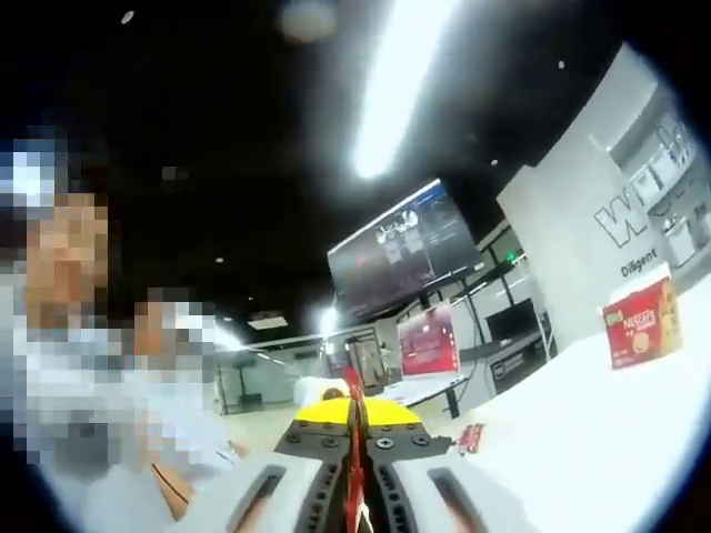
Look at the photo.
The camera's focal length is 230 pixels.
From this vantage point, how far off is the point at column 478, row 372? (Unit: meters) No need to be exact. ~1.90 m
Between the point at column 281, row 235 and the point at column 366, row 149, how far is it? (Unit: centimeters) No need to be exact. ~153 cm
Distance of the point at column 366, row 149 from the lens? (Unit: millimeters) ~1608 mm
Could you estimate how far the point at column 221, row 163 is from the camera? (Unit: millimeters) ~1552 mm
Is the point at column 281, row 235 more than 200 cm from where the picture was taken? Yes
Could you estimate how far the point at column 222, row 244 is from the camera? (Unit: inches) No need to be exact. ~99 in
